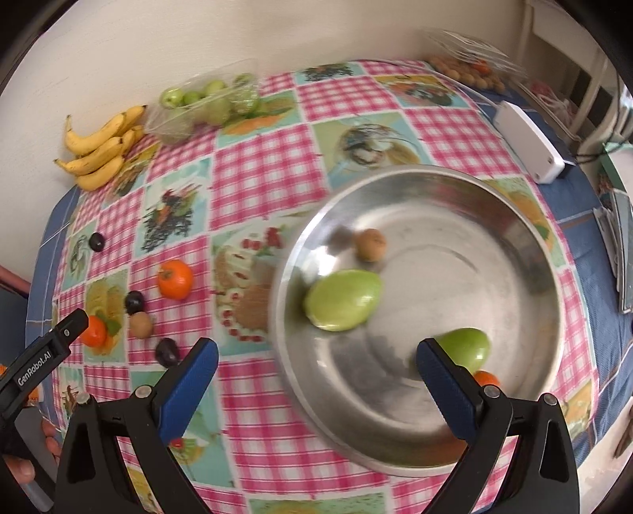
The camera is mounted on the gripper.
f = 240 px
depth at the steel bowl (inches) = 7.0
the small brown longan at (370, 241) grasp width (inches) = 0.9
